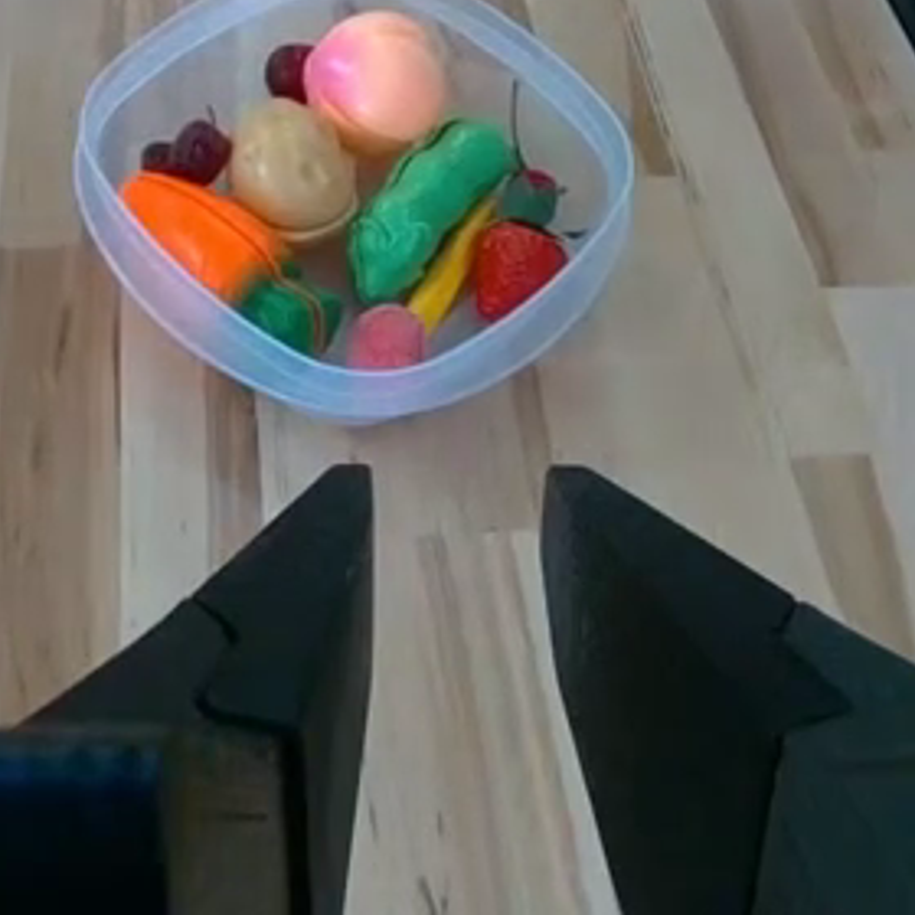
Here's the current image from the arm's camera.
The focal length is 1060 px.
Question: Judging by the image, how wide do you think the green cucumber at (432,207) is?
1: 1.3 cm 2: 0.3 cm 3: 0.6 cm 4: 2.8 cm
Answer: 4

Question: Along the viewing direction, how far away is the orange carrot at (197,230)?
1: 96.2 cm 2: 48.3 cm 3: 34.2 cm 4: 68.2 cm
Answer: 3

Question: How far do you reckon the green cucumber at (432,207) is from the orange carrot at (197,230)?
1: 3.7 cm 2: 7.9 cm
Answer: 2

